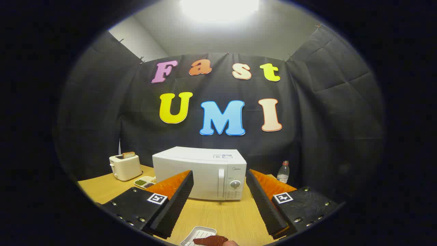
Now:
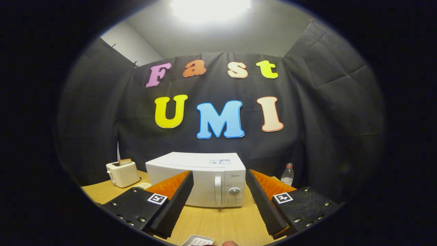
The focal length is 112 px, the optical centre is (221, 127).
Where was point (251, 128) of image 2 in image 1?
[252, 127]
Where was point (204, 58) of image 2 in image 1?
[210, 57]
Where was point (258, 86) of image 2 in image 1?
[260, 88]
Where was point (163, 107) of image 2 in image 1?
[168, 103]
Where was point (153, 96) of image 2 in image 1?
[158, 92]
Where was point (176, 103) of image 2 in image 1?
[181, 100]
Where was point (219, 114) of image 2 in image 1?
[222, 112]
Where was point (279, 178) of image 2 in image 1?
[275, 175]
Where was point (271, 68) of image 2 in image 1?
[274, 71]
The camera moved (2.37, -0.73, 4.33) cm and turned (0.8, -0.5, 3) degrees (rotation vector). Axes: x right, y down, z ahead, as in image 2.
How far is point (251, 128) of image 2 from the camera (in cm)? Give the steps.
Same point in image 1: (252, 127)
Lens distortion: small
Corrected for the turn = (252, 127) rotated by (-0.8, 0.5, -3) degrees = (253, 127)
Shift in x = 253 − 251 = 2 px, too small to triangulate
Depth ≈ 75.4 cm
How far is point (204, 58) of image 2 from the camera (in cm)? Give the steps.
Same point in image 1: (210, 57)
Lens distortion: too large to triangulate
Depth ≈ 91.3 cm
